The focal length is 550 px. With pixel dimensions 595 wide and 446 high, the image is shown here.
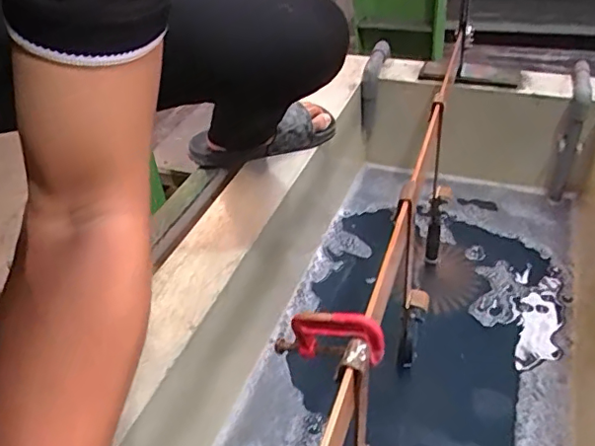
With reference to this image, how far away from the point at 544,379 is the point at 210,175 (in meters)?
0.63

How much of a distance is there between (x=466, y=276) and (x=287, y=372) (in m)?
0.41

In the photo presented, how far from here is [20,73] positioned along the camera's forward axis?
0.26m

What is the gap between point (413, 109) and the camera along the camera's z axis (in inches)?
49.41

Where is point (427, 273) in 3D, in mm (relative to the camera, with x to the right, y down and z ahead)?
(255, 99, 1081)

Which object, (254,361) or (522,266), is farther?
(522,266)

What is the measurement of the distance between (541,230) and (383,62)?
1.585 ft

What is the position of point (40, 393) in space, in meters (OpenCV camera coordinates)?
(-0.128, 0.085, 0.276)

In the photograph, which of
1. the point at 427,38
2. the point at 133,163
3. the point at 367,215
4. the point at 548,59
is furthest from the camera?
the point at 548,59

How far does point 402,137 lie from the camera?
4.142ft

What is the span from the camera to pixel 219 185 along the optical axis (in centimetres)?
94.7

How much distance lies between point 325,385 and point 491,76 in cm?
69.4

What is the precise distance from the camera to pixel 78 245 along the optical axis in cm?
29.2

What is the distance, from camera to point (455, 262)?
1.09 m

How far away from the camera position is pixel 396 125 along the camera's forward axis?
126.2 centimetres

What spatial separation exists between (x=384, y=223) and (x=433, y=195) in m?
0.17

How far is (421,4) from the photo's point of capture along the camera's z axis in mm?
1495

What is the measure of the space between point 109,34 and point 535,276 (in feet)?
3.17

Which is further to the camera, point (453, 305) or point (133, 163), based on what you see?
point (453, 305)

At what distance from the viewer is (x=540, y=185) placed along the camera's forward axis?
1.21m

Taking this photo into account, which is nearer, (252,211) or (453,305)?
(252,211)

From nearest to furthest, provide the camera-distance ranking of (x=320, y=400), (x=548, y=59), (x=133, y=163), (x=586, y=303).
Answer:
(x=133, y=163), (x=320, y=400), (x=586, y=303), (x=548, y=59)

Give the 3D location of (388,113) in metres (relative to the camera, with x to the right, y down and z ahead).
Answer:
(0.206, -0.248, 1.256)
